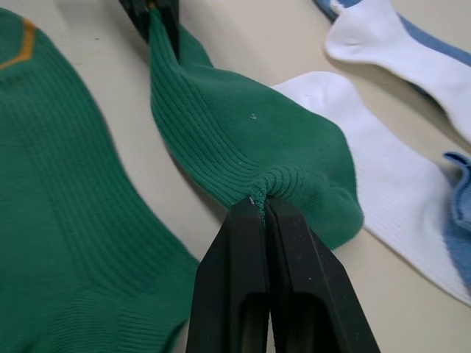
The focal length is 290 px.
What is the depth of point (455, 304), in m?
0.160
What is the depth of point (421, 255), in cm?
16.5
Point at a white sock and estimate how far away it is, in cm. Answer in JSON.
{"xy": [405, 191], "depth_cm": 17.9}
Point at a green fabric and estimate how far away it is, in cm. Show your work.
Location: (243, 140)
Endpoints: (151, 82), (362, 218)
Size in pixels = sqrt((362 - 151)^2 + (218 - 82)^2) = 251 px
True size ≈ 13.3 cm
Depth = focal length * true size / size in pixels = 290 * 13.3 / 251 = 15.4 cm
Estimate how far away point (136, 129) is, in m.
0.161
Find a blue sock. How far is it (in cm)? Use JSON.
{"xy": [457, 235], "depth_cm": 16.9}
